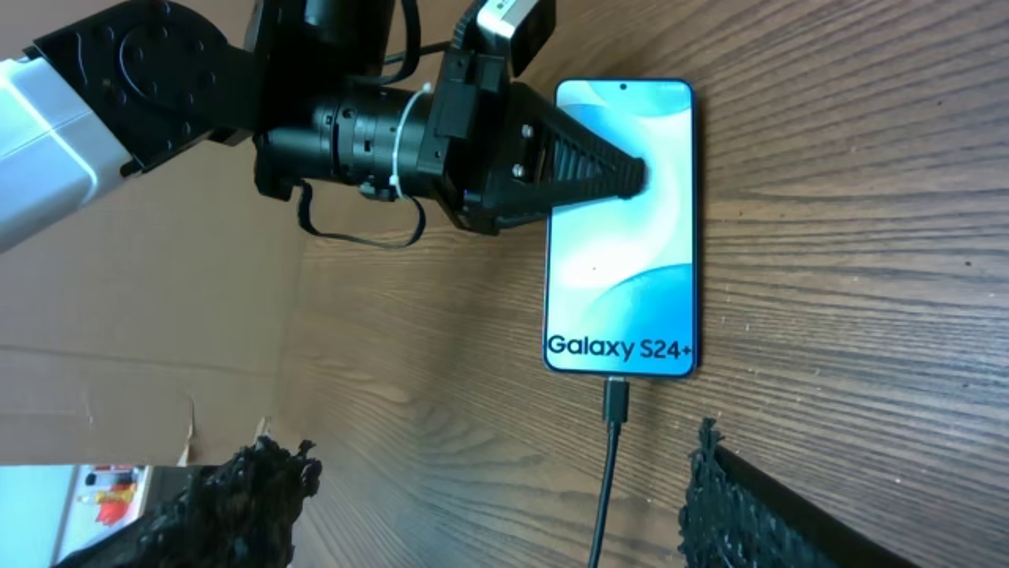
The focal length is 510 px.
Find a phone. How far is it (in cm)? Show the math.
Pixel: (621, 242)
Edge pixels: (621, 79), (621, 374)
Span in pixels = 374 - 79 = 295 px
Actual span ≈ 15.8 cm
Depth = focal length * actual span / span in pixels = 510 * 15.8 / 295 = 27.3 cm
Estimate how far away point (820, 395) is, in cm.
21.0
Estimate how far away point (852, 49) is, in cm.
22.6
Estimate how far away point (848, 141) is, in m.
0.220
